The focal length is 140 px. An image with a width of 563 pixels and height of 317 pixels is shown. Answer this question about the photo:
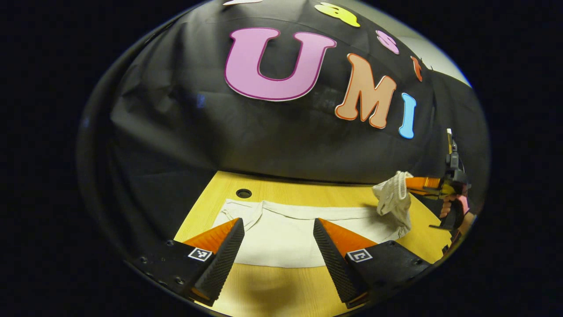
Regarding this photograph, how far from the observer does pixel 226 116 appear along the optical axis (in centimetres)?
39.8

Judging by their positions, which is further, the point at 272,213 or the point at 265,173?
the point at 265,173

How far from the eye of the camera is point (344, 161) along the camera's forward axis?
1.721 feet

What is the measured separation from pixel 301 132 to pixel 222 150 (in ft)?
0.93

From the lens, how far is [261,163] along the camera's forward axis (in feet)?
1.68

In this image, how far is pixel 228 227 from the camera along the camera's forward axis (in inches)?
4.65

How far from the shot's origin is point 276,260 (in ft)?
0.76

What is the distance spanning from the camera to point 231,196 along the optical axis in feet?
1.37

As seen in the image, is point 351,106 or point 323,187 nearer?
point 351,106

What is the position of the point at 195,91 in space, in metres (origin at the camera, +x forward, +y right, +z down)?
(0.329, -0.268, -0.250)

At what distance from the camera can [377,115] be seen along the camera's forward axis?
41.7 centimetres

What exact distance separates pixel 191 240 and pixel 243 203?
0.32 meters

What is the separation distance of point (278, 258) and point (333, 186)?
42.9cm

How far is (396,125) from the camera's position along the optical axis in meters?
0.44

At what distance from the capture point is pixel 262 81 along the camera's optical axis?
34.0cm

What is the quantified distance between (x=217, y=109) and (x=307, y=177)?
43.4 centimetres

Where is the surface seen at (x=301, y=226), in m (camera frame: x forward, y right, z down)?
(0.339, 0.053, 0.200)

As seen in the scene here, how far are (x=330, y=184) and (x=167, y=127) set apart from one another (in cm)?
70.6

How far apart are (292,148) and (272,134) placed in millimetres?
87

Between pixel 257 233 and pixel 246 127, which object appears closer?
pixel 257 233

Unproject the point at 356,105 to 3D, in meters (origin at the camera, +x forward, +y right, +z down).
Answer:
(0.396, 0.254, -0.217)
